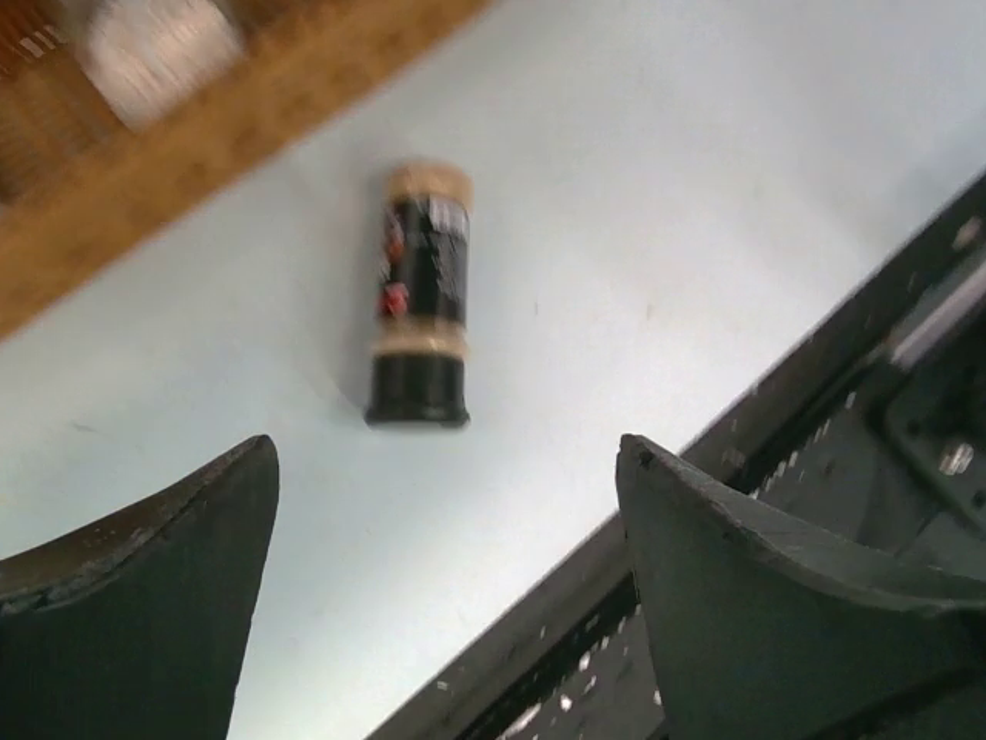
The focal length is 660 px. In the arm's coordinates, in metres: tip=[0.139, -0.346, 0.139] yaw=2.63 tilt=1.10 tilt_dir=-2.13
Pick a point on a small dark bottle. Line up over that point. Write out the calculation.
Small dark bottle: at (419, 350)
Where the gripper would land: (419, 481)
Gap right in the picture ≈ -0.002 m
Gap up in the picture ≈ 0.047 m
Picture right, in the arm's axes = (cos(yaw), sin(yaw)) = (cos(2.63), sin(2.63)) = (-0.872, 0.490)
Picture up, in the arm's axes = (-sin(yaw), cos(yaw)) = (-0.490, -0.872)
Move = gap right × picture right + gap up × picture up = -0.002 × (-0.872, 0.490) + 0.047 × (-0.490, -0.872) = (-0.021, -0.042) m
Target = tip + move = (0.139, -0.346) + (-0.021, -0.042) = (0.118, -0.388) m
Distance to move = √((-0.021)² + (-0.042)²) = 0.047 m
Lined up before the move (within 0.02 m)? 0.047 ≥ 0.02, so no
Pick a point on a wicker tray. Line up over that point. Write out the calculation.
Wicker tray: at (93, 201)
Where the gripper would land: (419, 481)
Gap right in the picture ≈ -0.121 m
Gap up in the picture ≈ 0.096 m
Picture right, in the arm's axes = (cos(yaw), sin(yaw)) = (cos(2.63), sin(2.63)) = (-0.872, 0.490)
Picture up, in the arm's axes = (-sin(yaw), cos(yaw)) = (-0.490, -0.872)
Move = gap right × picture right + gap up × picture up = -0.121 × (-0.872, 0.490) + 0.096 × (-0.490, -0.872) = (0.058, -0.143) m
Target = tip + move = (0.139, -0.346) + (0.058, -0.143) = (0.197, -0.489) m
Distance to move = √(0.058² + (-0.143)²) = 0.154 m
Lined up before the move (within 0.02 m)? 0.154 ≥ 0.02, so no
